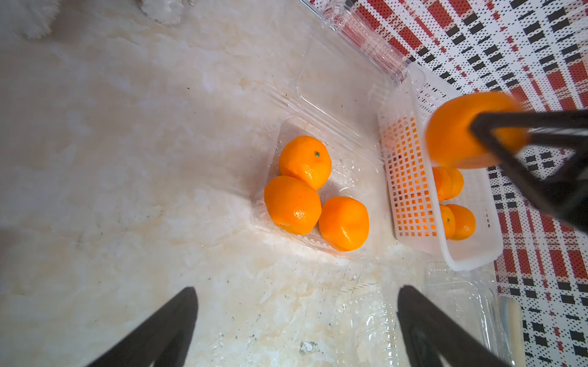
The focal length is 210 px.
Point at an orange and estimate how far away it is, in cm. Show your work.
Position in the image: (292, 200)
Endpoints: (264, 189), (318, 219)
Apparent span = √((318 - 264)² + (219 - 189)²) = 62 px
Real span ≈ 7.2 cm
Depth = focal length × real span / apparent span = 210 × 7.2 / 62 = 24.4 cm
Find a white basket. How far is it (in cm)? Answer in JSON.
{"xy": [411, 182], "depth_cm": 36.8}
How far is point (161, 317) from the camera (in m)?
0.074
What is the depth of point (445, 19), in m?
0.455
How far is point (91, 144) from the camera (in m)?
0.197
